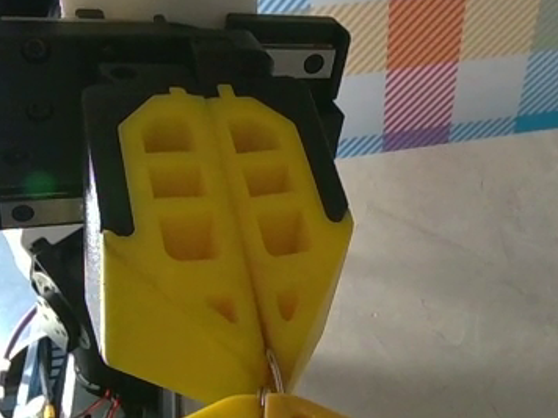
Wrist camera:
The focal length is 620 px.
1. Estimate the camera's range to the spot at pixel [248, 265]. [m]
0.113 meters or so.
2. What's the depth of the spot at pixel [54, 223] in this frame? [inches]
6.7 inches from the camera.
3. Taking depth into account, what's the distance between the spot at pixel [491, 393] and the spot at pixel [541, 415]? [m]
Somewhere around 0.036 meters.
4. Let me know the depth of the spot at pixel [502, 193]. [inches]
That's 25.7 inches.
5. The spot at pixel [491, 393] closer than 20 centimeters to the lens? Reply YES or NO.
NO
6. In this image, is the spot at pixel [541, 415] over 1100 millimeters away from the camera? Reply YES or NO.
NO
